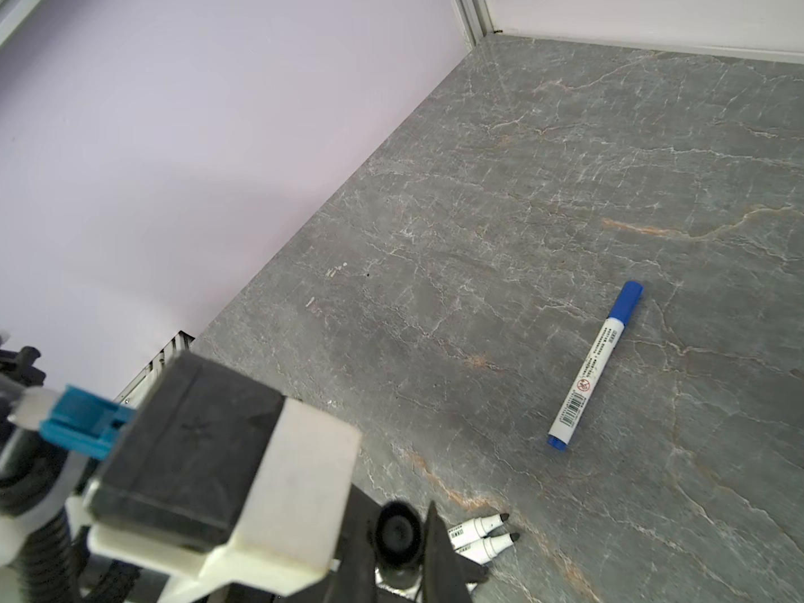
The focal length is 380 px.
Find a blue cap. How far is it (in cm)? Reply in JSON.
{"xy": [621, 310], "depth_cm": 29.4}
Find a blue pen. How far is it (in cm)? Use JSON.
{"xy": [562, 430], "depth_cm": 27.4}
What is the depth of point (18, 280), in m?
0.534
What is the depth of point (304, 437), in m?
0.083
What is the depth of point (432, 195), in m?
0.499
